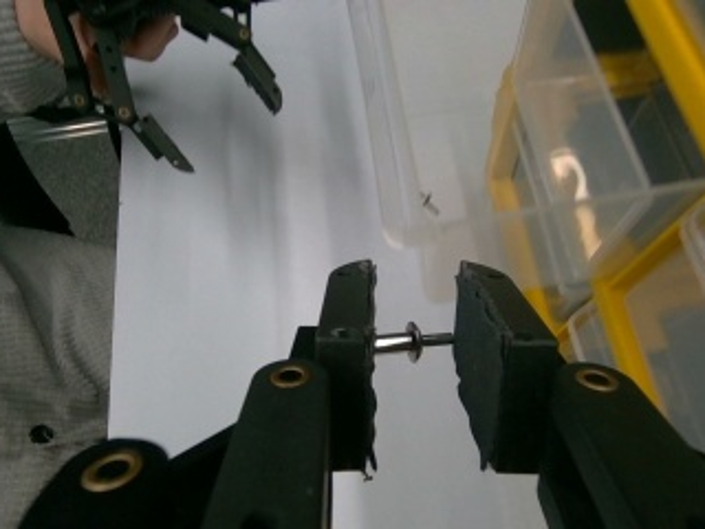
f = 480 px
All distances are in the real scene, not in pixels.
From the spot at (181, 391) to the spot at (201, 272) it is 0.089 m.
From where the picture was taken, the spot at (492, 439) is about 0.078 m away.
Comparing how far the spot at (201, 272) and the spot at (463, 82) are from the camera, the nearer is the spot at (463, 82).
